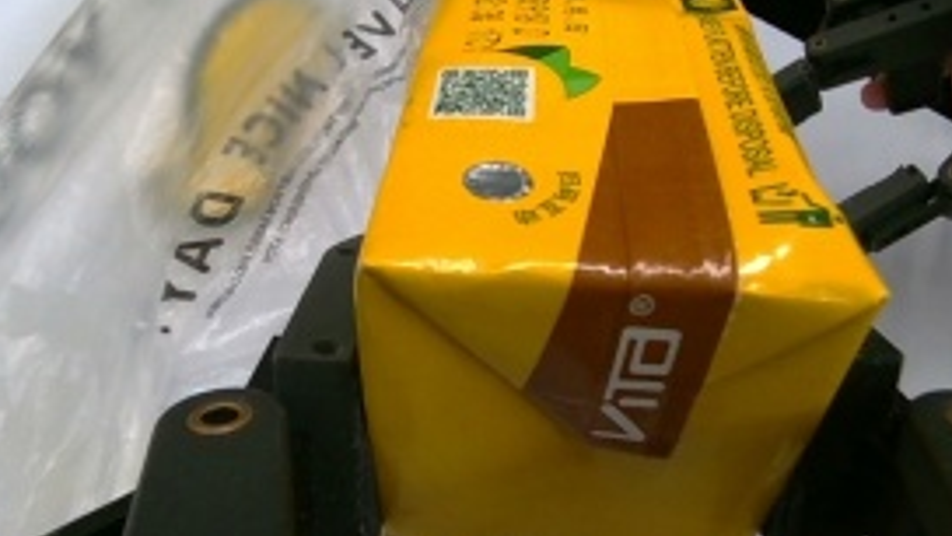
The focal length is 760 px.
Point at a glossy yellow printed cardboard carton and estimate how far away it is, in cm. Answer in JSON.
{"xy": [617, 289], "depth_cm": 6.3}
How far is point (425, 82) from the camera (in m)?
0.084
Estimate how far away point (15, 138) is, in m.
0.199
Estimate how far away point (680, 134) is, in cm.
7.8
